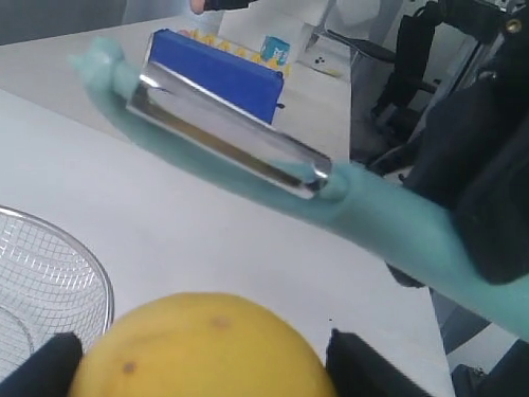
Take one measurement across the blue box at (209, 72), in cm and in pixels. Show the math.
Real size ≈ 26.8 cm
Edges: (151, 49), (278, 99)
Size in the image = √((278 − 151)² + (99 − 49)²) = 136 px
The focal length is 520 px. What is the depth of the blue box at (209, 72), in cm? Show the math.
Depth = focal length × real size ÷ size in the image = 520 × 26.8 ÷ 136 = 102.5 cm
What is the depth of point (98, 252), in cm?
49.5
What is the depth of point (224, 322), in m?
0.102
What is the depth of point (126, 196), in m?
0.603
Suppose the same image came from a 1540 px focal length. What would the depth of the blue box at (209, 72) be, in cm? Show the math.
Depth = focal length × real size ÷ size in the image = 1540 × 26.8 ÷ 136 = 303.5 cm
